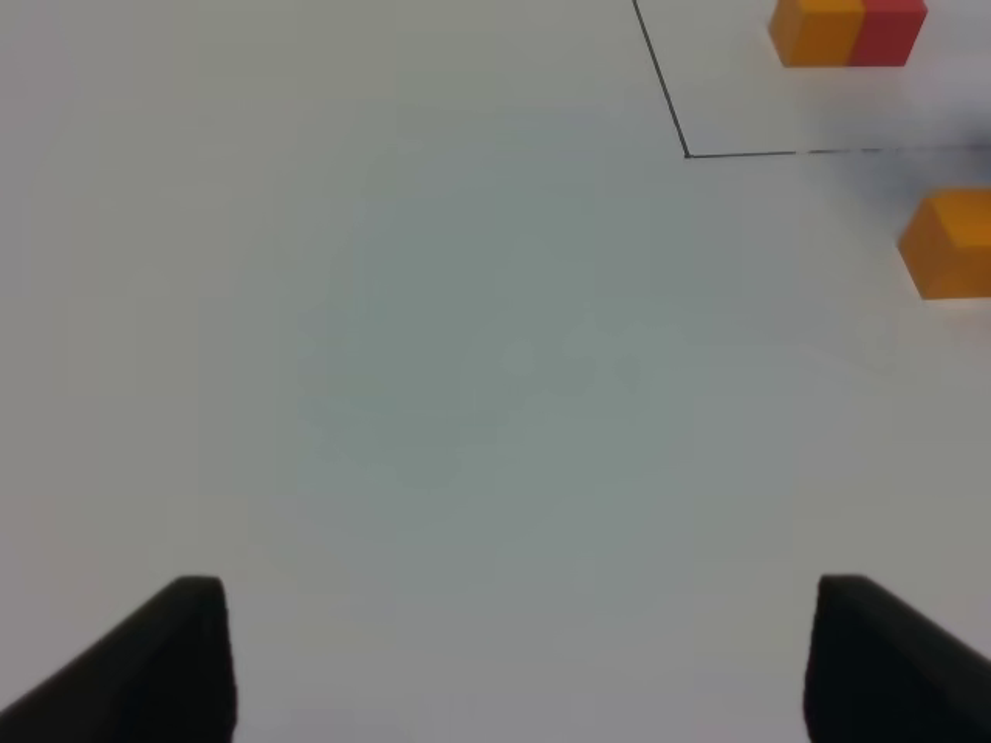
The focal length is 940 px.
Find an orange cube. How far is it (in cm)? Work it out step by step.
Pixel: (945, 246)
Endpoints: (945, 191), (945, 297)
Span in pixels = 297 - 191 = 106 px
Real span: about 5.0 cm
Depth = focal length * real span / span in pixels = 940 * 5.0 / 106 = 44.3 cm
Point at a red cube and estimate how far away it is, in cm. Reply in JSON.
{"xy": [892, 22], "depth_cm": 55.4}
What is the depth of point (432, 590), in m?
0.360
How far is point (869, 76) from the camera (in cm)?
56.6
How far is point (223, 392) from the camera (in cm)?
41.5
